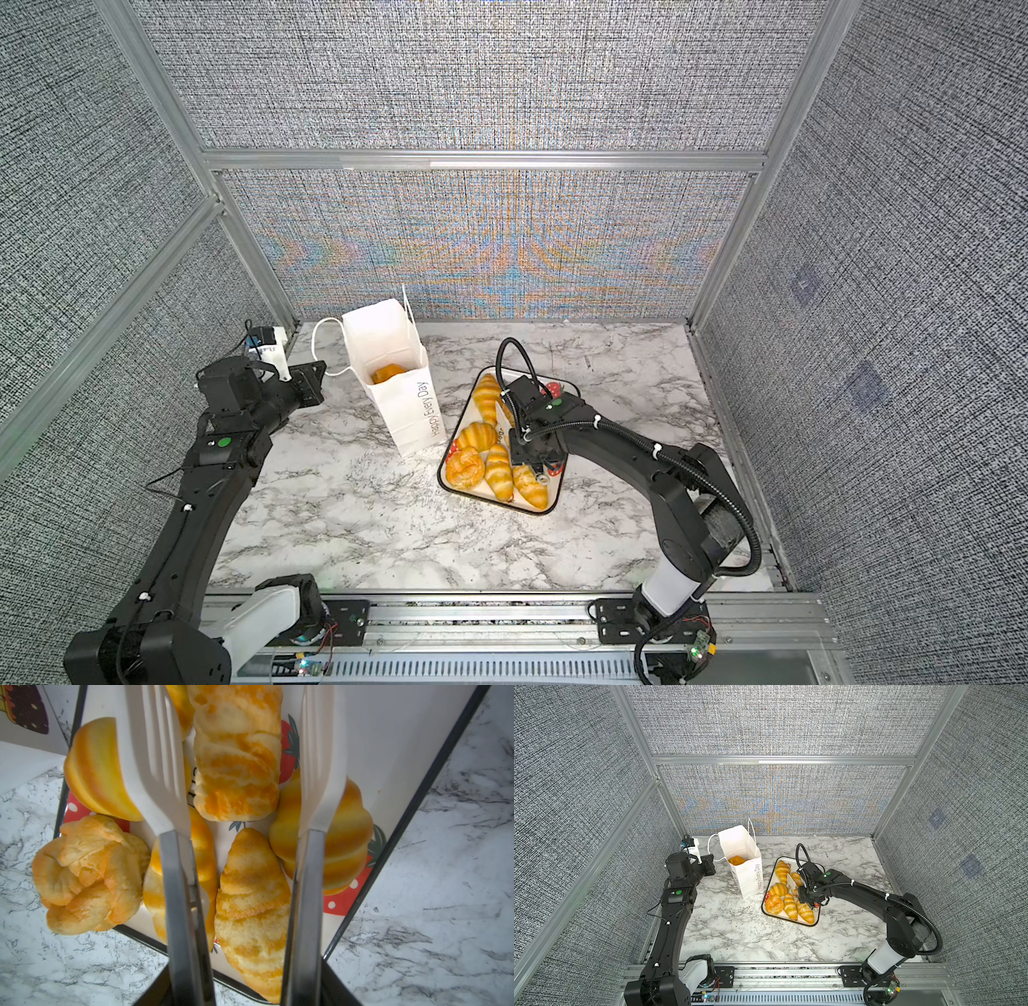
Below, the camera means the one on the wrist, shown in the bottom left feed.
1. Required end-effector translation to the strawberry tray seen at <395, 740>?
11.1 cm to the right; 8.9 cm up; 8.8 cm forward
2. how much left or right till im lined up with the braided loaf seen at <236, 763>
0.6 cm to the left
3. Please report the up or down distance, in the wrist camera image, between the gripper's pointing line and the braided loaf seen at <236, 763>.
7.8 cm up
